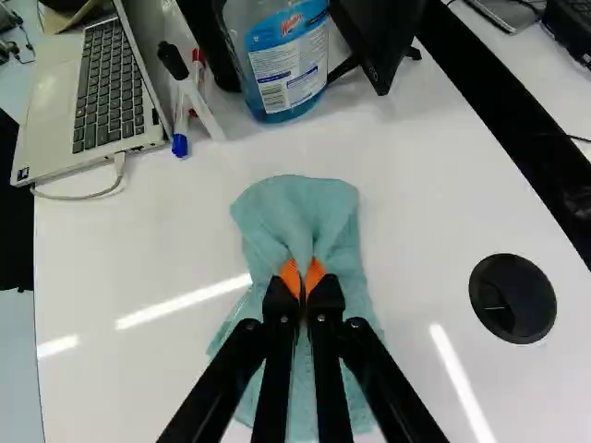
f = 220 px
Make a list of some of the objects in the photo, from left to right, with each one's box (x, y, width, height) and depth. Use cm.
silver laptop: [11, 0, 162, 186], 32.2 cm
white charging cable: [30, 151, 96, 50], 28.5 cm
black keyboard: [73, 20, 71, 133], 31.0 cm
marker pen: [157, 42, 69, 98], 19.1 cm
marker pen: [172, 90, 16, 69], 28.5 cm
marker pen: [192, 48, 14, 46], 33.0 cm
blue liquid bottle: [216, 0, 112, 123], 21.4 cm
black round cable grommet: [469, 254, 88, 90], 22.4 cm

